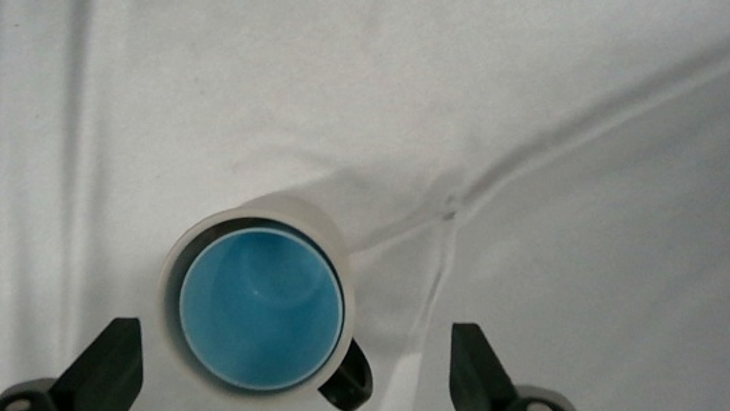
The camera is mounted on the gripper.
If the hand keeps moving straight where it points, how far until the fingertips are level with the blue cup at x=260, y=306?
Roughly 14.6 cm.

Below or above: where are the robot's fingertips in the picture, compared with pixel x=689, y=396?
In the picture, the robot's fingertips are above pixel x=689, y=396.

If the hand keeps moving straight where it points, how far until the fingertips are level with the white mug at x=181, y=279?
Roughly 8.1 cm.

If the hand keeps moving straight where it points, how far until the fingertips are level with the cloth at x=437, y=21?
Roughly 16.8 cm.

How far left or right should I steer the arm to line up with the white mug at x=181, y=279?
5.9 cm left or so.

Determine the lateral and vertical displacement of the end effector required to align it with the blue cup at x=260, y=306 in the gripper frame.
Shift 3.2 cm left and 4.6 cm down.

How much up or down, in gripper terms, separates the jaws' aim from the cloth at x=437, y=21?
Moving 12.5 cm up aligns it.

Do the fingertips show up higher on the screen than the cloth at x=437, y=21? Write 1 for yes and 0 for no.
0.

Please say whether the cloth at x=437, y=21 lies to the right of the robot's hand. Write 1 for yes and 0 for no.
1

